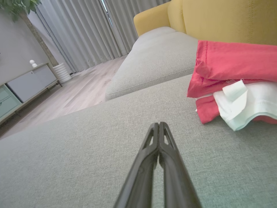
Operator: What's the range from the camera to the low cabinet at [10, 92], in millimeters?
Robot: 2071 mm
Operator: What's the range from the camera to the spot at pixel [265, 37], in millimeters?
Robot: 418 mm
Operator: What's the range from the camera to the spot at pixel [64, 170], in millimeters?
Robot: 233 mm
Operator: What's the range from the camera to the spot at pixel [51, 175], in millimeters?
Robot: 235 mm
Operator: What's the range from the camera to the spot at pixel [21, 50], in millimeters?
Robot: 2840 mm
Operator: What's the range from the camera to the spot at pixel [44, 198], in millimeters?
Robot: 201 mm
